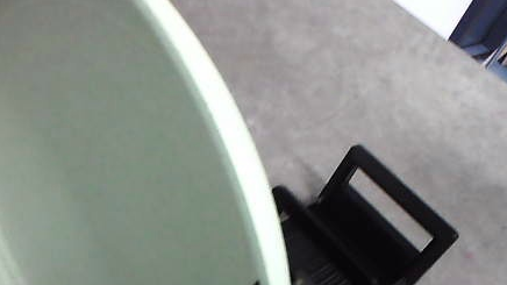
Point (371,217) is 3.7 cm above the work surface.
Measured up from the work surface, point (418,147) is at 0.0 cm.
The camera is 33.0 cm above the work surface.
